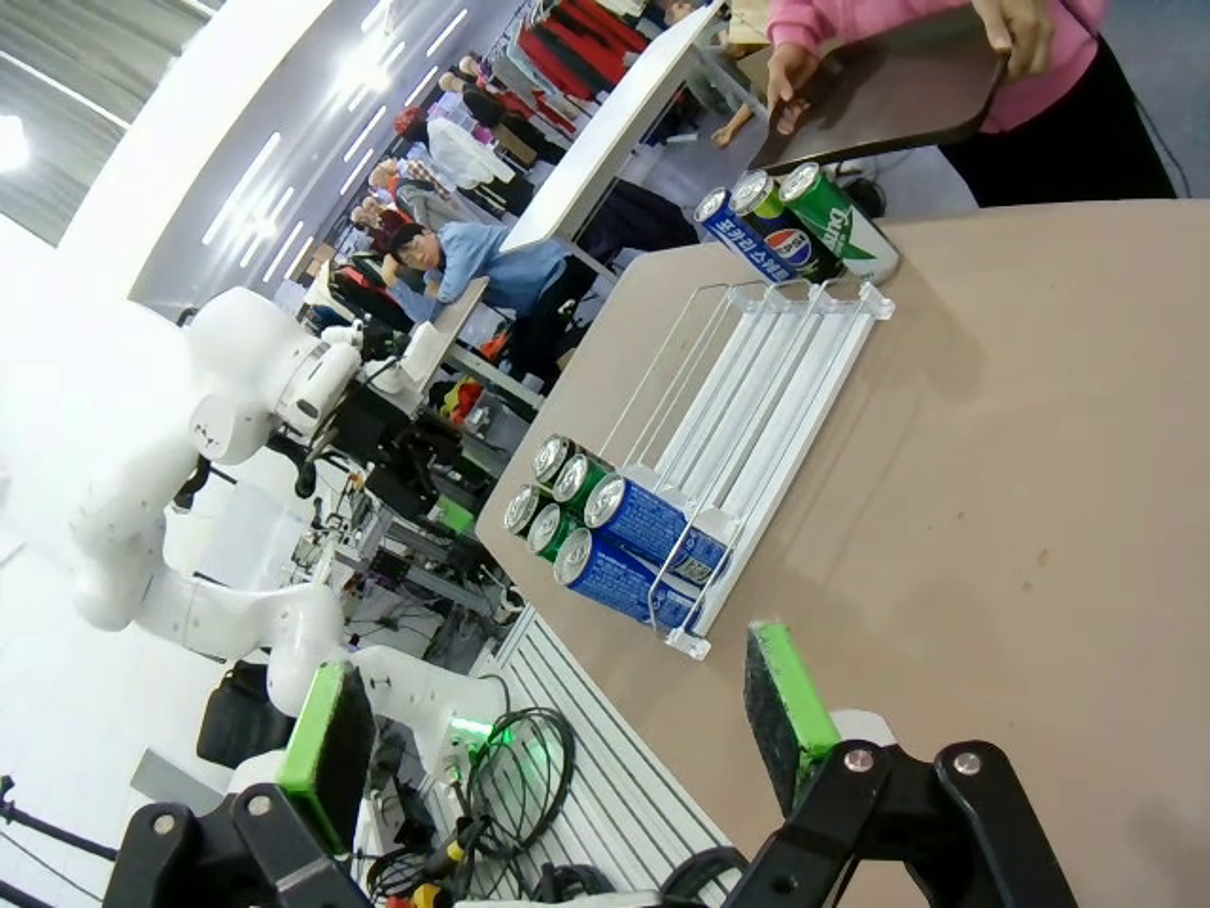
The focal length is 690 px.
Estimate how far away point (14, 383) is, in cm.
313.3
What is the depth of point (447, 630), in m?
3.452
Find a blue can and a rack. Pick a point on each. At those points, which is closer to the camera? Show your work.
Blue can: pixel (632, 515), depth ≈ 56.3 cm
Rack: pixel (721, 449), depth ≈ 72.1 cm
Depths: 56.3 < 72.1
Answer: blue can
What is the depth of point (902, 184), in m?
2.195
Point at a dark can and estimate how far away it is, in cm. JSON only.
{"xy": [753, 197], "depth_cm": 65.0}
